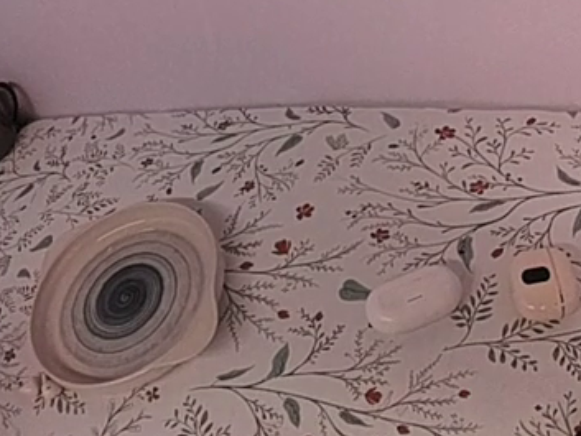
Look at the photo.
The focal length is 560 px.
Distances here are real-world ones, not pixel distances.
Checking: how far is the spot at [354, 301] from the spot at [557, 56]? About 27.2cm
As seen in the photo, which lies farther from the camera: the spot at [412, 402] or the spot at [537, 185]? The spot at [537, 185]
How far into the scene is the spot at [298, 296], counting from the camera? About 42.0cm
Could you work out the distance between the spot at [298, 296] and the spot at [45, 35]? About 47.3cm
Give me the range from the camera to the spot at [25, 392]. About 43.6cm
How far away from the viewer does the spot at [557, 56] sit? About 43.2cm
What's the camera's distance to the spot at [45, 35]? About 63.2cm
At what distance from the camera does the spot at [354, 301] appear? About 40.1cm
